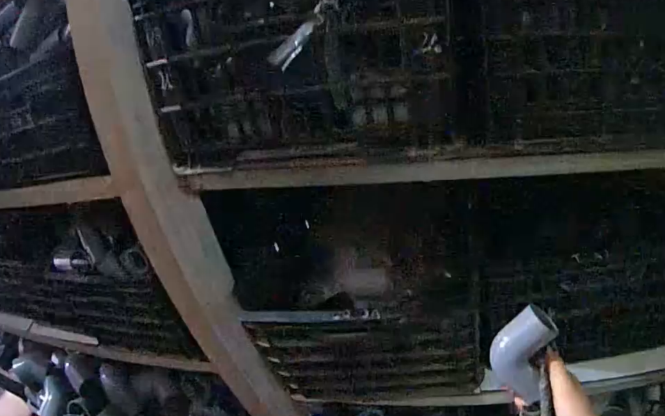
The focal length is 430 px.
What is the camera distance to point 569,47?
282 millimetres

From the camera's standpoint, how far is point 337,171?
40.6 centimetres

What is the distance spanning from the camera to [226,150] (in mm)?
410

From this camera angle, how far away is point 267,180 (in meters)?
0.447

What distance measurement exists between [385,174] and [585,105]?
189 mm

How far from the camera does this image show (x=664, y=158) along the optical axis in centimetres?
30.1

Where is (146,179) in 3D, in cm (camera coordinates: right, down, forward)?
(-23.2, -2.7, 49.2)

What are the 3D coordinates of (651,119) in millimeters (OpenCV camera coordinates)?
(267, -73, 285)

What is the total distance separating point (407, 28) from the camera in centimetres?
30.9

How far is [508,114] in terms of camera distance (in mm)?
321

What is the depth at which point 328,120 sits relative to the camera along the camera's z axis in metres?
0.366

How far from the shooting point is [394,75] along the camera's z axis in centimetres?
32.9

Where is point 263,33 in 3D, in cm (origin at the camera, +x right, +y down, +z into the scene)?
(-6.4, -14.0, 33.4)
